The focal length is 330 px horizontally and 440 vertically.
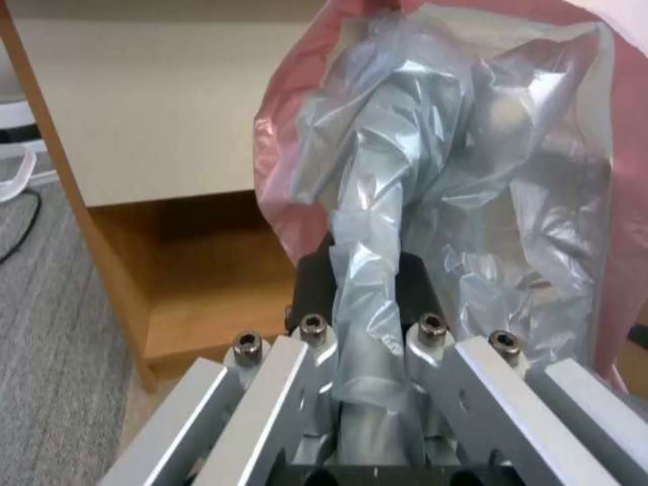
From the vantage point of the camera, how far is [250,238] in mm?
625

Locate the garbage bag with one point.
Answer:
[466,182]

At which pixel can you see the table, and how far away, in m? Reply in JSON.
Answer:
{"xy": [135, 121], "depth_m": 0.298}

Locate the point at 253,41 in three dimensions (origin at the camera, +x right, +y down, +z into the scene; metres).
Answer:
(-0.061, -0.130, 0.284)

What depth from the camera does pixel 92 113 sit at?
11.25 inches

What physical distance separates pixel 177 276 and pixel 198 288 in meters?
0.044

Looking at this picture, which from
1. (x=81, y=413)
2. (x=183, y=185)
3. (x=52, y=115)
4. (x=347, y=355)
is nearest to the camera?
(x=347, y=355)

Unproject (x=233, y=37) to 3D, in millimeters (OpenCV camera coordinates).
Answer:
(-77, -131, 279)

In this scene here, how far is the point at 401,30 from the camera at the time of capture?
122mm

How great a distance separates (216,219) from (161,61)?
0.387 metres

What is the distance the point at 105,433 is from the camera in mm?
472

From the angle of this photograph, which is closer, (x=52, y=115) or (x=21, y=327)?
(x=52, y=115)

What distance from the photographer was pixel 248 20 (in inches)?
10.81

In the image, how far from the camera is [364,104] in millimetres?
119

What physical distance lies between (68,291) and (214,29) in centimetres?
54.9

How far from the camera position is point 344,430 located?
90 millimetres

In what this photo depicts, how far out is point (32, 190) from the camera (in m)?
0.758

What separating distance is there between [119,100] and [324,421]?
0.294 m

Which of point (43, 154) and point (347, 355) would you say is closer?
point (347, 355)
